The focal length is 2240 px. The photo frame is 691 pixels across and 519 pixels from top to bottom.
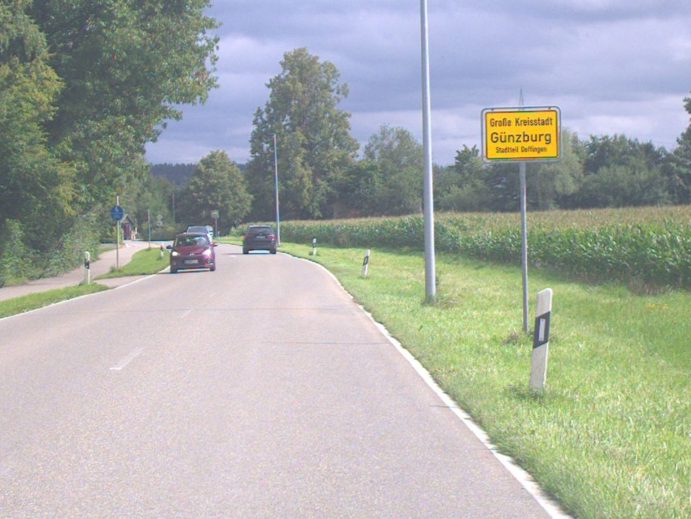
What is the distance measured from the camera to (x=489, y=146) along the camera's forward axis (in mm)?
27719

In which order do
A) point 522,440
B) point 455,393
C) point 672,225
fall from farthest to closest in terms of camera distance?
point 672,225 > point 455,393 > point 522,440

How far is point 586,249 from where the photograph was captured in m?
69.7

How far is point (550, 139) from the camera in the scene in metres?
27.6

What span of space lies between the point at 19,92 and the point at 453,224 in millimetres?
33515

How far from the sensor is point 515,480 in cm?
1323

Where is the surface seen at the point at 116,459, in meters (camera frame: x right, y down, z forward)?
(-1.45, 1.26, 14.18)

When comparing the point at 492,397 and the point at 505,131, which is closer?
the point at 492,397

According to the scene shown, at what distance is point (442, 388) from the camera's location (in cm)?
2015

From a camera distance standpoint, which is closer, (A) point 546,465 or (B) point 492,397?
(A) point 546,465

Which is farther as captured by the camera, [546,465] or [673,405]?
[673,405]

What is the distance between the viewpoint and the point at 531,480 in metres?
13.2

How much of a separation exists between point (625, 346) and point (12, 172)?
2153 inches

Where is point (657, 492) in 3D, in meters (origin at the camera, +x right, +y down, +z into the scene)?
(1.69, 1.25, 12.16)

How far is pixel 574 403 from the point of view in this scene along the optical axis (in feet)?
58.9

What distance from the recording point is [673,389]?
67.5ft

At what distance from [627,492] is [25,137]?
6824 centimetres

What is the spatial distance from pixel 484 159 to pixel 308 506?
16.1 meters

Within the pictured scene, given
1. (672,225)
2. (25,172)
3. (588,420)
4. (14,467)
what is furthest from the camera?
(25,172)

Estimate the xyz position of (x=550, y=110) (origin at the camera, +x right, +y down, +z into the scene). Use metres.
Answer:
(2.53, -1.82, 27.60)

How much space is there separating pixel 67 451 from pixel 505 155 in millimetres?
14023

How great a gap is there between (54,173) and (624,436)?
65222mm

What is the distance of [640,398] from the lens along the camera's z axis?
1963cm
